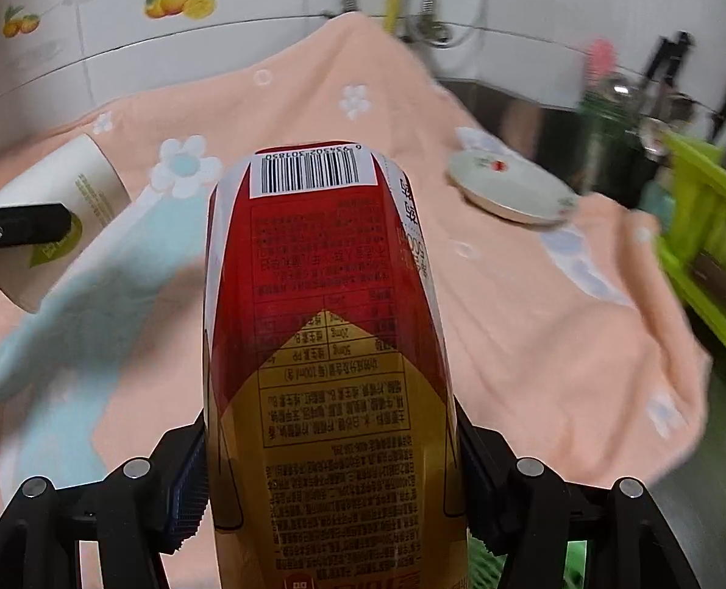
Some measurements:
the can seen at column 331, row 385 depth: 80 mm
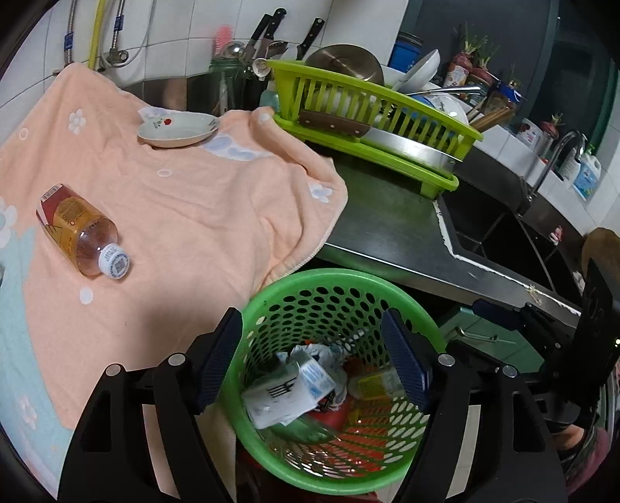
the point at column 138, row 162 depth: 303 mm
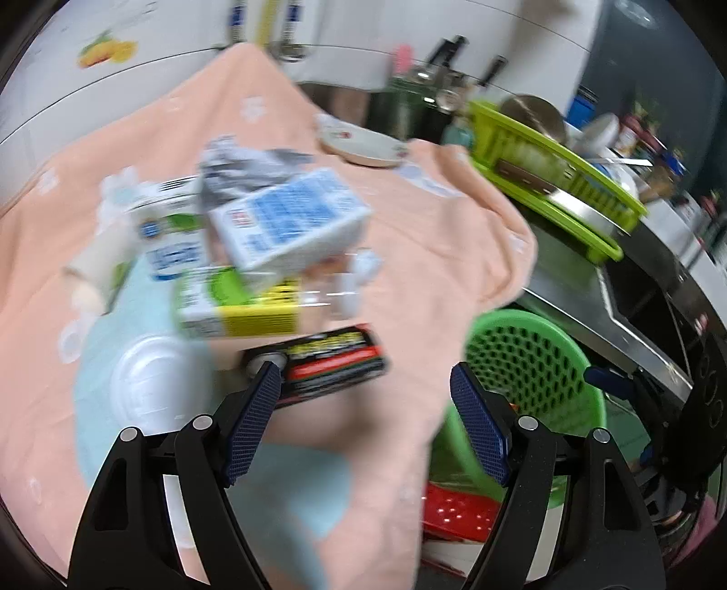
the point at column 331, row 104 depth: 588 mm
